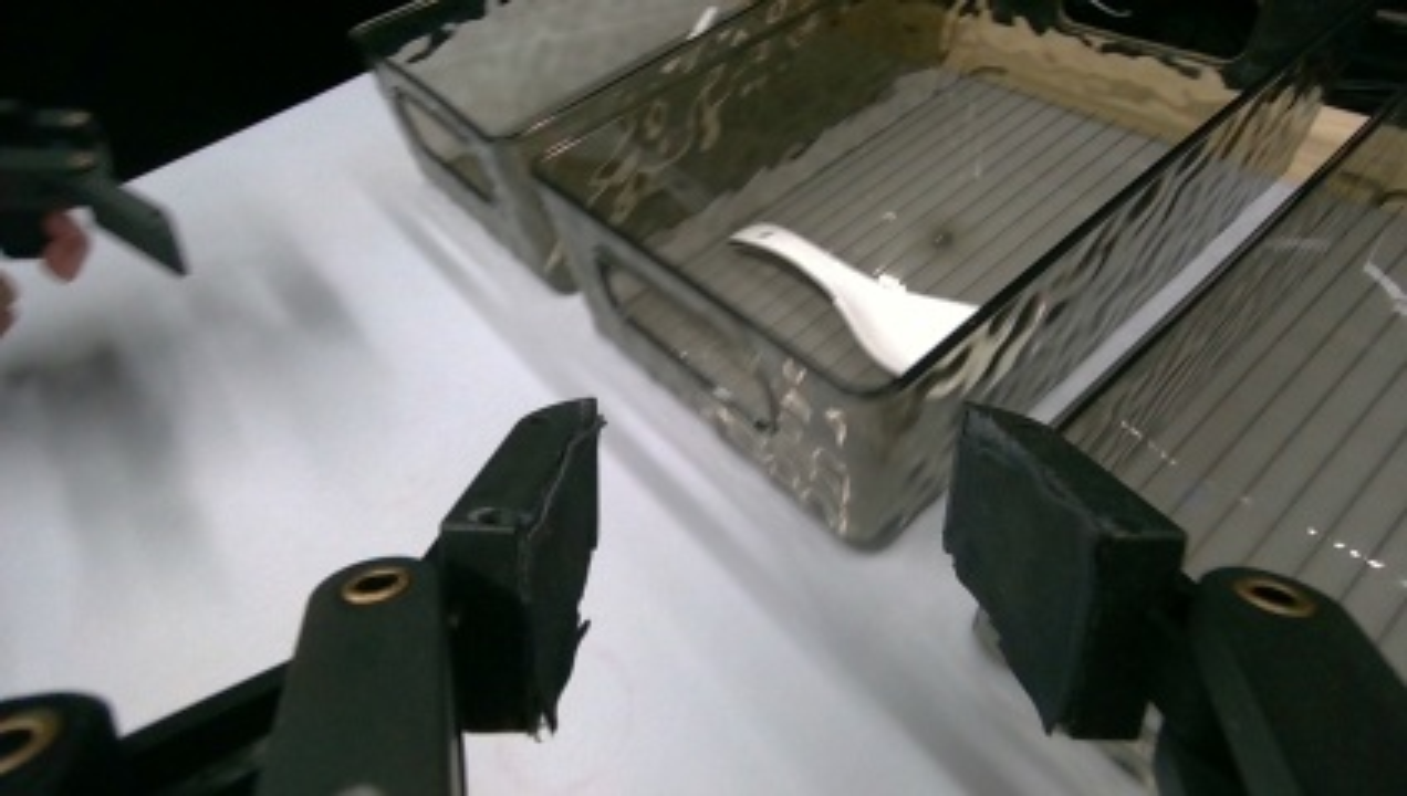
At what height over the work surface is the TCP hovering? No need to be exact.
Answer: roughly 11cm
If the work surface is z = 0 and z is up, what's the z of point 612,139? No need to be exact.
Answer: roughly 5cm
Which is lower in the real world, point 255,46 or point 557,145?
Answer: point 255,46
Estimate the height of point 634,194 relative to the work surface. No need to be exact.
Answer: roughly 3cm
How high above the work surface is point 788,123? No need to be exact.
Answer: roughly 2cm
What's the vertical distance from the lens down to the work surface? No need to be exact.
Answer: roughly 20cm
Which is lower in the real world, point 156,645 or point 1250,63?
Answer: point 156,645
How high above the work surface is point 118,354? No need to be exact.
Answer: roughly 0cm
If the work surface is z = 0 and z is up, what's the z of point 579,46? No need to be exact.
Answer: roughly 2cm
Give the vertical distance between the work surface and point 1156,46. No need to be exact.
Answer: roughly 2cm
